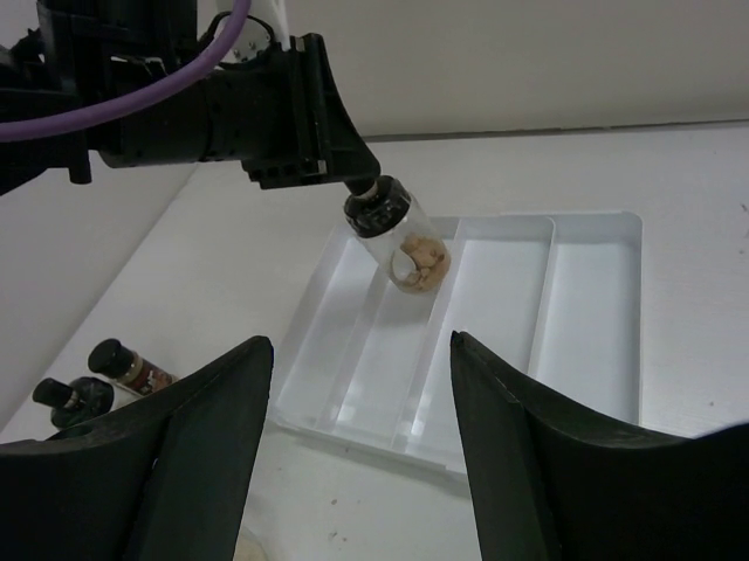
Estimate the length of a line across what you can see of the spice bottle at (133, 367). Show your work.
Real size ~ 3.5 cm
Endpoints: (122, 385), (140, 357)
Size in the image = sqrt((140 - 122)**2 + (385 - 357)**2) = 33 px
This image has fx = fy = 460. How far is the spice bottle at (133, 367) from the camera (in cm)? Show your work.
Distance from the camera = focal length * real size / size in the image = 460 * 3.5 / 33 = 48.8 cm
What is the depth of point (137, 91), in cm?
22.7
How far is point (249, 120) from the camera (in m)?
0.290
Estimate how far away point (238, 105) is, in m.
0.281
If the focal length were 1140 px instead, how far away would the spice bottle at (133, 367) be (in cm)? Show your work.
Distance from the camera = focal length * real size / size in the image = 1140 * 3.5 / 33 = 120.9 cm
